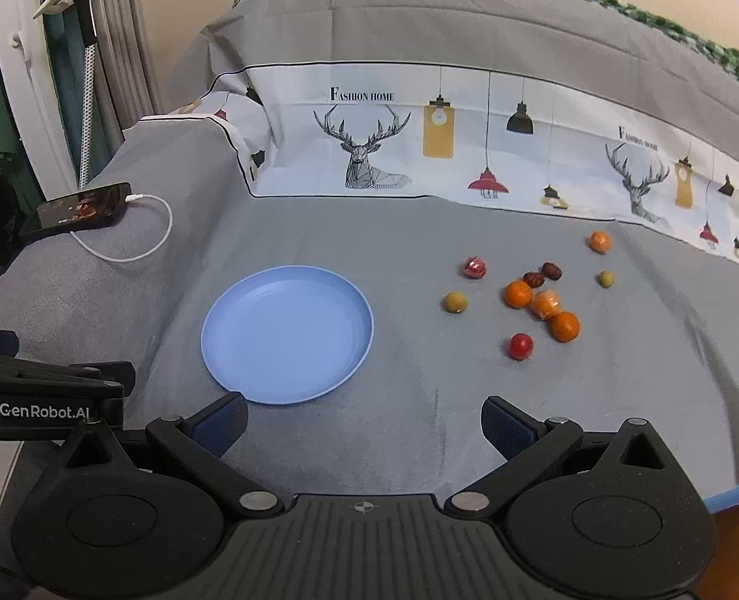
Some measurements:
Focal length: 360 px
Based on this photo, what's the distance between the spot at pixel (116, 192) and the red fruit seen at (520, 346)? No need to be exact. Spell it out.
Fifty-two centimetres.

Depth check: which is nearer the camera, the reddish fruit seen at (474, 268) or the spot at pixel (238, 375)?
The spot at pixel (238, 375).

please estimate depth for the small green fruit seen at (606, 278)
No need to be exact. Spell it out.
Forty-seven centimetres.

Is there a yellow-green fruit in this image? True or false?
True.

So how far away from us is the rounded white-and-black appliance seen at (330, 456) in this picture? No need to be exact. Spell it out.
Rounded white-and-black appliance not found.

